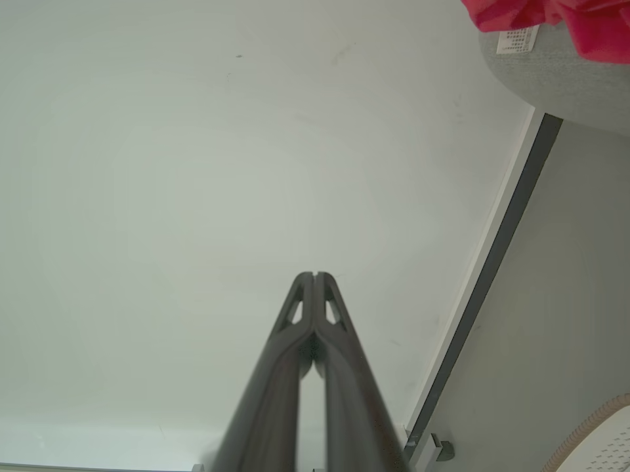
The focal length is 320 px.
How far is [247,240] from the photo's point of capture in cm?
67.6

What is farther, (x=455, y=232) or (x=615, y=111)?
(x=455, y=232)

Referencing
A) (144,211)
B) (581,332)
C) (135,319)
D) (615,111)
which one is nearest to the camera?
(615,111)

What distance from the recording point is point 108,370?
81.3cm

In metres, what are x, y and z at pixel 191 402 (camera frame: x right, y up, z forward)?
(-0.357, -0.482, 0.894)

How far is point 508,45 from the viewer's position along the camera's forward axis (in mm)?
252

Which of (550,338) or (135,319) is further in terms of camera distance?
(135,319)

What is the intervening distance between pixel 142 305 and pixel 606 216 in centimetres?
91.5

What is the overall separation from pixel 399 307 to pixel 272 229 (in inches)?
14.49

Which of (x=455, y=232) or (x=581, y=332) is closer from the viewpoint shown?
(x=581, y=332)

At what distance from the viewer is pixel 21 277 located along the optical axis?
2.219 feet

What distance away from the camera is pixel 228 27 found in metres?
0.512

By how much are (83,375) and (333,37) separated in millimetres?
982

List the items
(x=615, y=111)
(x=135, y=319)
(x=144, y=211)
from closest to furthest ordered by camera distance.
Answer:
(x=615, y=111) < (x=144, y=211) < (x=135, y=319)

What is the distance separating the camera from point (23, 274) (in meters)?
0.673

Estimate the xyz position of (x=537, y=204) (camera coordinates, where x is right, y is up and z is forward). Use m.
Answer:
(0.450, 0.064, 0.646)

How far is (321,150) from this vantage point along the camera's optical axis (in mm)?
602

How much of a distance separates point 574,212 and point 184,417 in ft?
3.596

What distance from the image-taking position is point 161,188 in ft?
2.028

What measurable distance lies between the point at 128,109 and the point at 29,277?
1.454ft

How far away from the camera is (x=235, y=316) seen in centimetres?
76.5

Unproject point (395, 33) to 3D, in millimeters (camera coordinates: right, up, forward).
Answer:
(127, 320, 527)

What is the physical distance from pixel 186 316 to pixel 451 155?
2.222ft
